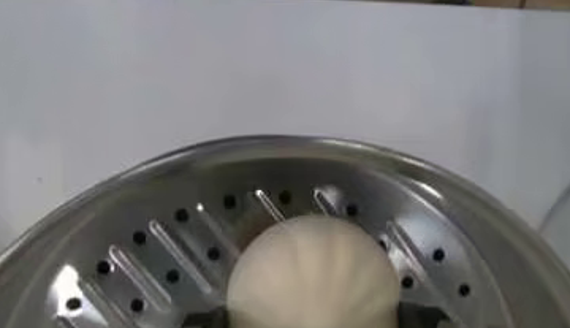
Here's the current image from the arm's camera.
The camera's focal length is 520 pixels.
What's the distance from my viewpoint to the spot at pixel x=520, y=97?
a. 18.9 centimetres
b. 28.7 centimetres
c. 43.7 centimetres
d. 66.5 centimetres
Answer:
c
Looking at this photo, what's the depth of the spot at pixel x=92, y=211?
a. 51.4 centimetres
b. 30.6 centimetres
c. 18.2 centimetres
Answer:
c
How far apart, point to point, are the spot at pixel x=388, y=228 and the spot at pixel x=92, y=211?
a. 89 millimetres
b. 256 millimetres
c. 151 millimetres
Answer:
c
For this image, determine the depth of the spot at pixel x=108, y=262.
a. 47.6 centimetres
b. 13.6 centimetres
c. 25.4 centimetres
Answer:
c
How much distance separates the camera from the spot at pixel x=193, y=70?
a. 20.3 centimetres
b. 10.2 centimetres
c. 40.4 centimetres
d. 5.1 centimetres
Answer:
c
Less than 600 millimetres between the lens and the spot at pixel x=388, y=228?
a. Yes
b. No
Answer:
a
